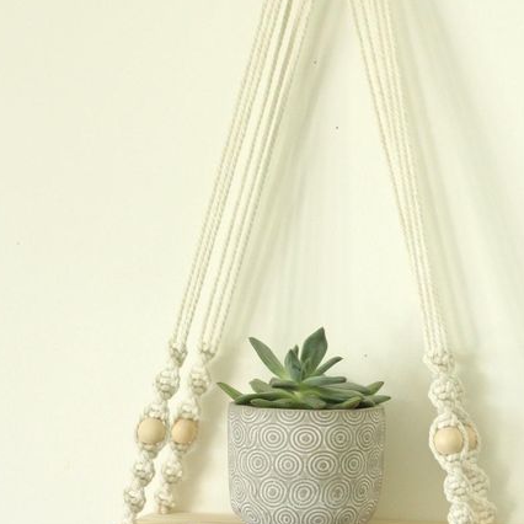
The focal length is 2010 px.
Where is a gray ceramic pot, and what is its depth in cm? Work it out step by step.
Pixel: (304, 468)
Edges: (229, 468), (381, 468)
Span in pixels = 381 - 229 = 152 px
Real span ≈ 9.9 cm
Depth = focal length × real span / span in pixels = 2010 × 9.9 / 152 = 130.9 cm
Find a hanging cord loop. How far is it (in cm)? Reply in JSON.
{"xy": [212, 295], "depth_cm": 139.7}
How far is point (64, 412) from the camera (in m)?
1.44
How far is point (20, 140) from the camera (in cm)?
144.9
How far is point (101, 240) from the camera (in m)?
1.43
